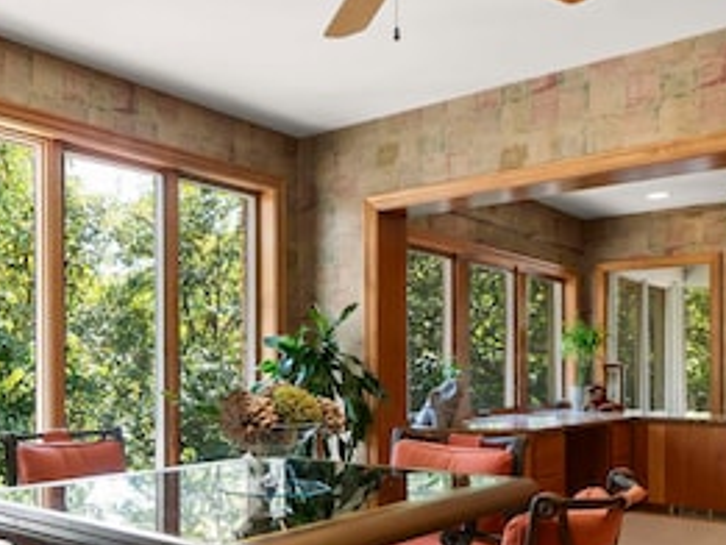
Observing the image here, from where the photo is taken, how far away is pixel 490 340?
22.3 feet

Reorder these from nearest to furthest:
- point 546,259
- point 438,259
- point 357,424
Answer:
point 357,424 < point 438,259 < point 546,259

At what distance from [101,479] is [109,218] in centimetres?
192

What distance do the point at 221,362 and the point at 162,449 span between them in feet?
2.26

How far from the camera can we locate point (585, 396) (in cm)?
745

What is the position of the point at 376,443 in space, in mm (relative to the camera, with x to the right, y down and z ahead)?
(64, 1067, 4757)

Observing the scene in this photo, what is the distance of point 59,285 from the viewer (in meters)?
3.59

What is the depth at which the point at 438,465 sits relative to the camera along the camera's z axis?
121 inches

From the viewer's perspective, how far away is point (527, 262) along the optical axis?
280 inches

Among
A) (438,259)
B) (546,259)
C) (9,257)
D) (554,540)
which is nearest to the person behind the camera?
(554,540)

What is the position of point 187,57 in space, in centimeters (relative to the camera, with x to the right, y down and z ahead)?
(-87, -103, 379)

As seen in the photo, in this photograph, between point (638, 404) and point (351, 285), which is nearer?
point (351, 285)

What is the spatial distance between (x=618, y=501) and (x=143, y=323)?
294 centimetres

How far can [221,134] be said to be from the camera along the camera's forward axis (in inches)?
181

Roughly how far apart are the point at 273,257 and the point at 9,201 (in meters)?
1.79

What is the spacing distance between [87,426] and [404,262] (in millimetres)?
2243

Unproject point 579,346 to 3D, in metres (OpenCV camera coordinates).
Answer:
(1.89, 0.71, 7.41)

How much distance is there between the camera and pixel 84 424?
12.1 feet

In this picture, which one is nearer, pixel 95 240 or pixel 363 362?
pixel 95 240

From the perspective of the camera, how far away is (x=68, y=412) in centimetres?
359

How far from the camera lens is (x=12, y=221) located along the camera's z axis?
3.49 m

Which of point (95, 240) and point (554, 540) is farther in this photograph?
point (95, 240)

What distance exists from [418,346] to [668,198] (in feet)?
8.70
